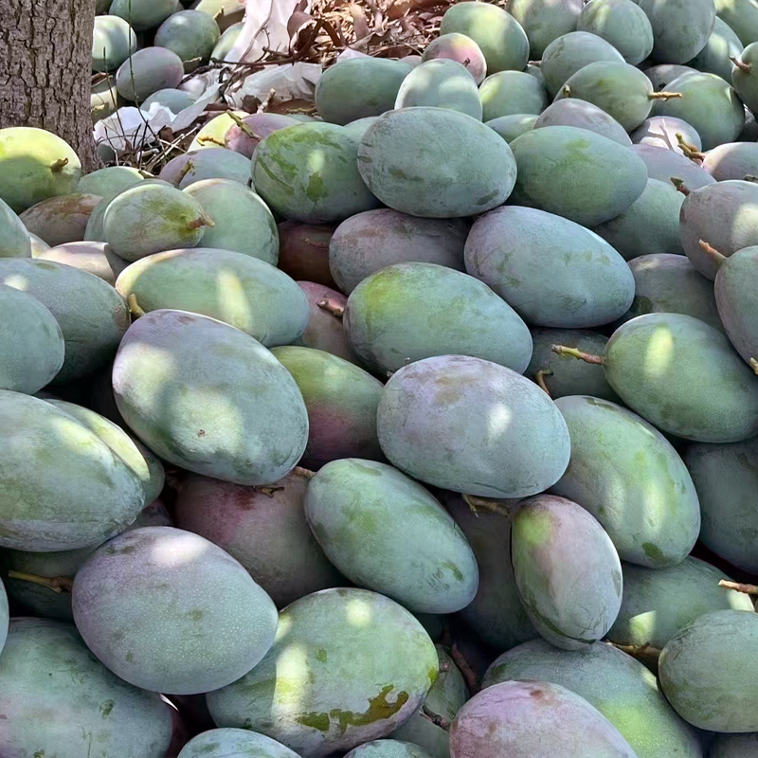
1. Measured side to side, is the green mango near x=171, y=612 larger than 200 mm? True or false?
false
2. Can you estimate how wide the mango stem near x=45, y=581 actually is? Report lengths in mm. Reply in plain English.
Side to side, the width of the mango stem near x=45, y=581 is about 6 mm.
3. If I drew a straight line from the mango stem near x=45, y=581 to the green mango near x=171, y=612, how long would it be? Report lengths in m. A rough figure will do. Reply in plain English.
The mango stem near x=45, y=581 and the green mango near x=171, y=612 sit about 0.10 m from each other.
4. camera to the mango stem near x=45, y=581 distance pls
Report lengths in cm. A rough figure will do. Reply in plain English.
The mango stem near x=45, y=581 appears at a camera distance of 82 cm.
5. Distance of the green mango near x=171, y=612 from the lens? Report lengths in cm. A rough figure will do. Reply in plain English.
The z-distance from the camera to the green mango near x=171, y=612 is 78 cm.
